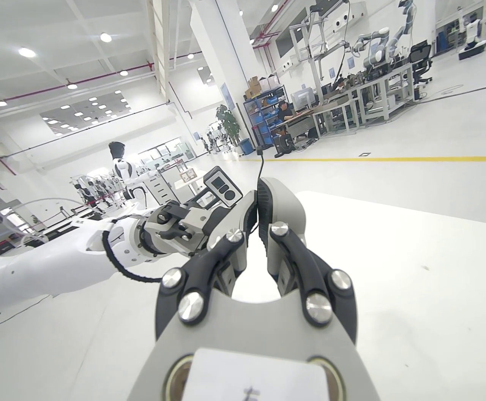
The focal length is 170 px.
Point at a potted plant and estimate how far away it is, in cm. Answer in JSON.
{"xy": [225, 116], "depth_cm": 502.1}
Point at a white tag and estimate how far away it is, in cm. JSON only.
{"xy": [218, 375], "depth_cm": 4.5}
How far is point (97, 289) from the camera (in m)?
2.145
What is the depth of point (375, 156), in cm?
227.9
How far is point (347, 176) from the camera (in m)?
2.132
